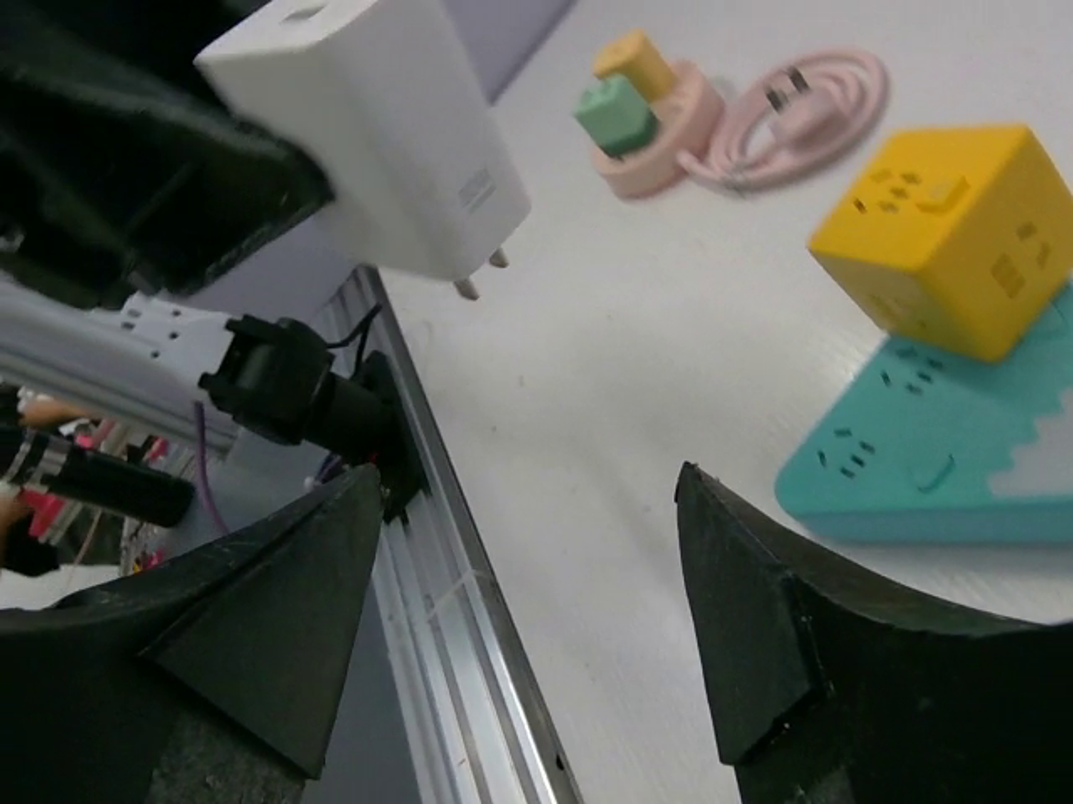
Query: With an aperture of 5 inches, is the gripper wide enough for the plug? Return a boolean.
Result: True
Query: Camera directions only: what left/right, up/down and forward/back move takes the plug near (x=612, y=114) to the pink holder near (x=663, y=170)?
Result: 1.4 inches right, 1.3 inches down, 0.7 inches forward
